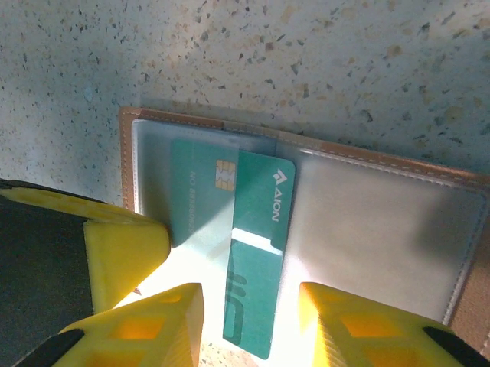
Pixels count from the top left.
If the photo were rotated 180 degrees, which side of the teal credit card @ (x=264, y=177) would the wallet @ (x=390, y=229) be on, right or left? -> Left.
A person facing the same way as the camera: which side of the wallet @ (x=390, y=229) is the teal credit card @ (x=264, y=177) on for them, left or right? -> Left.
